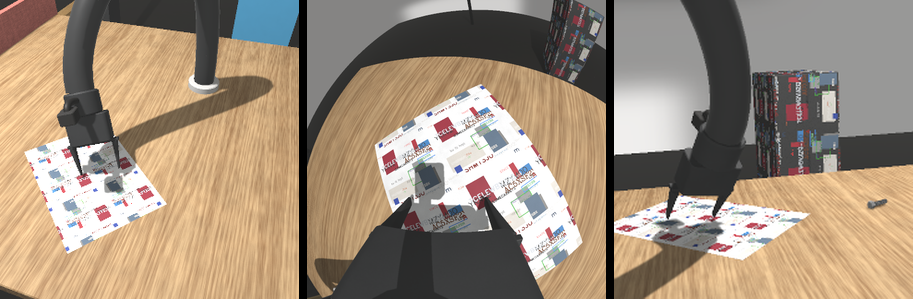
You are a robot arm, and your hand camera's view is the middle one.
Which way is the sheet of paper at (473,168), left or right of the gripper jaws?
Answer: Right
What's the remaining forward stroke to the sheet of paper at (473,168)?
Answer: Roughly 1.1 in
